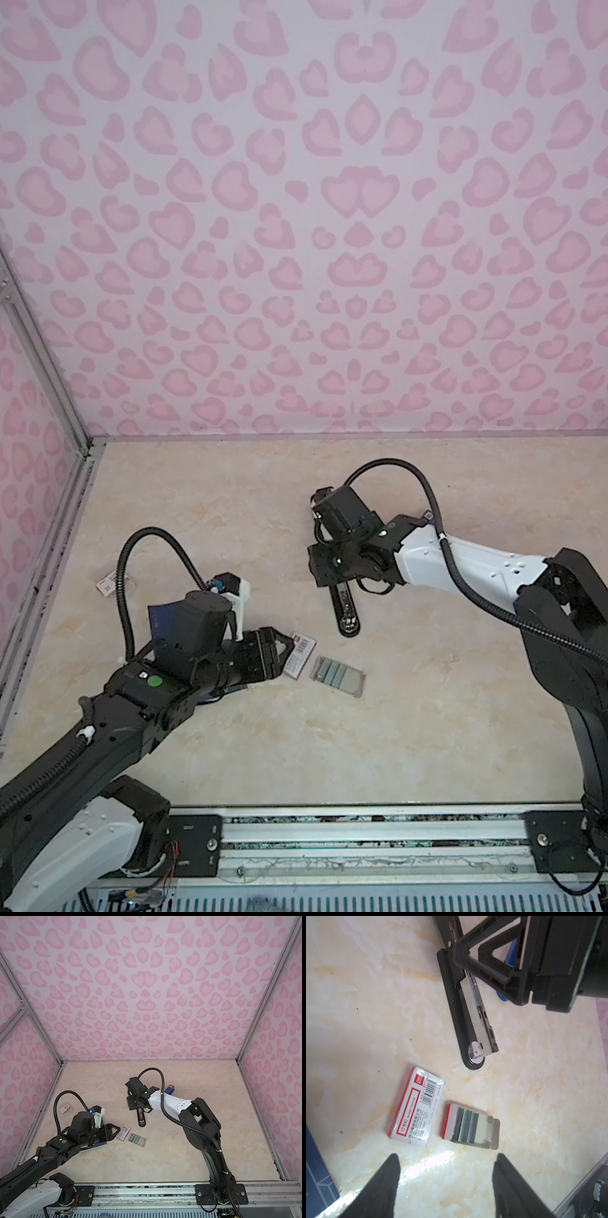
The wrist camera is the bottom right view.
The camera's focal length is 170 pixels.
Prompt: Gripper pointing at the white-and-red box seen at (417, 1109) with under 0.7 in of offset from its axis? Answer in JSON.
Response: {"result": false}

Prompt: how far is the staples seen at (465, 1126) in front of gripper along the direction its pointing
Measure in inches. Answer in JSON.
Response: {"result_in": 3.5}

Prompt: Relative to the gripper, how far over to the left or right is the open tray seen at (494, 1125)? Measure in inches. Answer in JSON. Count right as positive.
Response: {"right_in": 2.7}

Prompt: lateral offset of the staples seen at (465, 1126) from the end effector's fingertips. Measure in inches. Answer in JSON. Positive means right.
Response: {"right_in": 1.0}

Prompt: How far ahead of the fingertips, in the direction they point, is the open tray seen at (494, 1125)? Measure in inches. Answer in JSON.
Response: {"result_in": 4.3}

